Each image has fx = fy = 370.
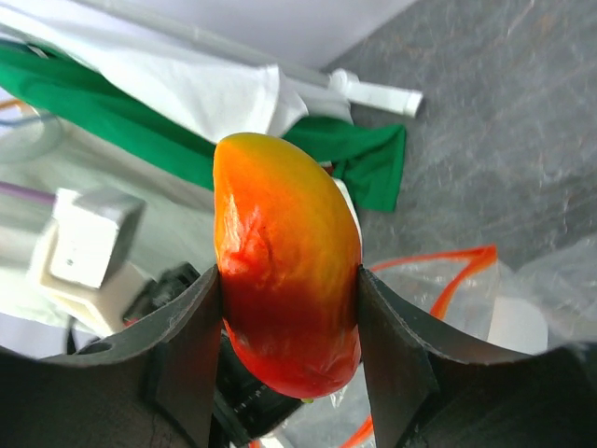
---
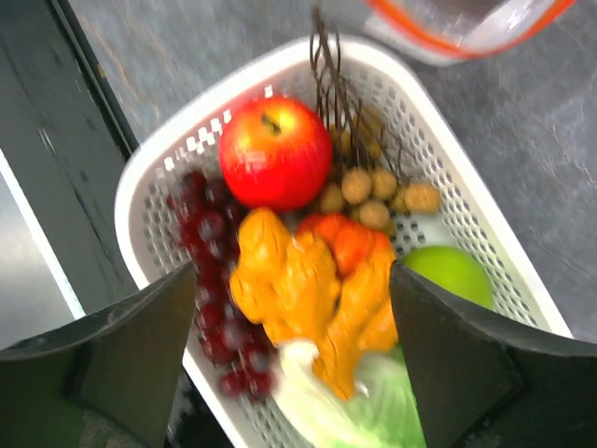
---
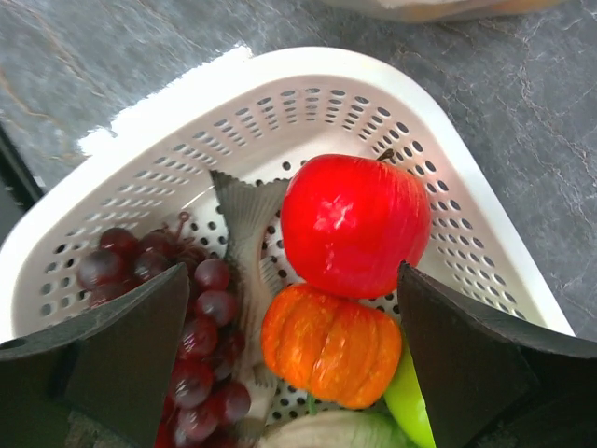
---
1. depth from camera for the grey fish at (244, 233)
232 millimeters
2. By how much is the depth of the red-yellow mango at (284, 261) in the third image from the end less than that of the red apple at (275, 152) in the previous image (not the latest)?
108 millimeters
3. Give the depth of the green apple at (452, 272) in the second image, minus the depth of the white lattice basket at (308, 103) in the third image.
75 millimeters
